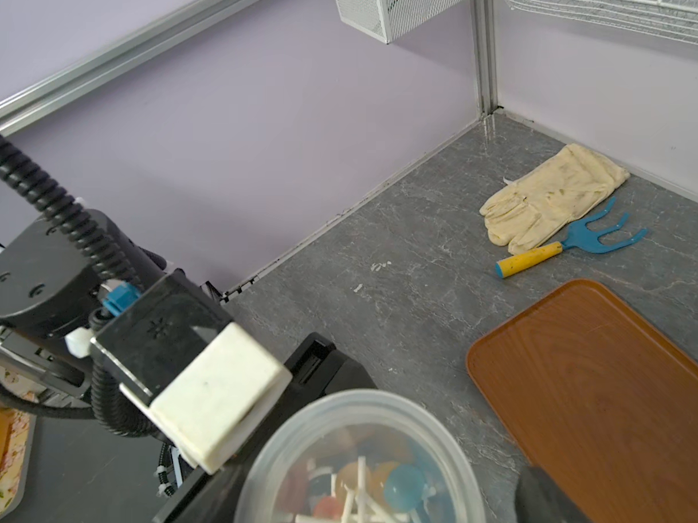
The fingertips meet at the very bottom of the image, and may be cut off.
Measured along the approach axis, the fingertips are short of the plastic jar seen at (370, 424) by 0.014 m.
